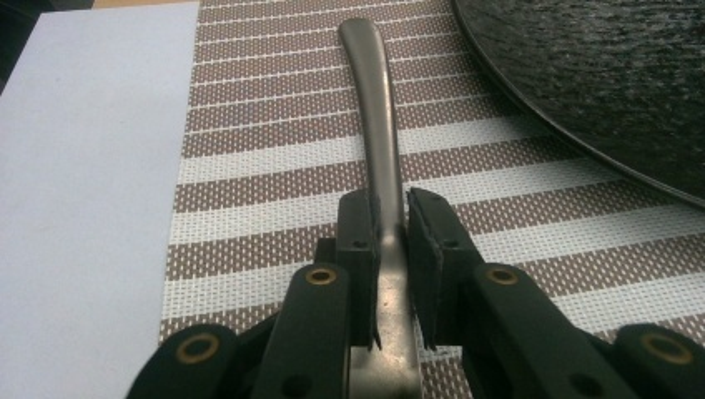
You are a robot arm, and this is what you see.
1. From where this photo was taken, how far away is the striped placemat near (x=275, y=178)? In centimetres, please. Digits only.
12.4
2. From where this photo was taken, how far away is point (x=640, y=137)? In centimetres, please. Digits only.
11.0
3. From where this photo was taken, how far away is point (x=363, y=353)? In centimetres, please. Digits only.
8.1
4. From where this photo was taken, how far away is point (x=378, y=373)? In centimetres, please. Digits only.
7.9
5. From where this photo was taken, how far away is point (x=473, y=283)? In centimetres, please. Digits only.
6.8
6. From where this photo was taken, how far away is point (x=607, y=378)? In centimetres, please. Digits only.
4.6
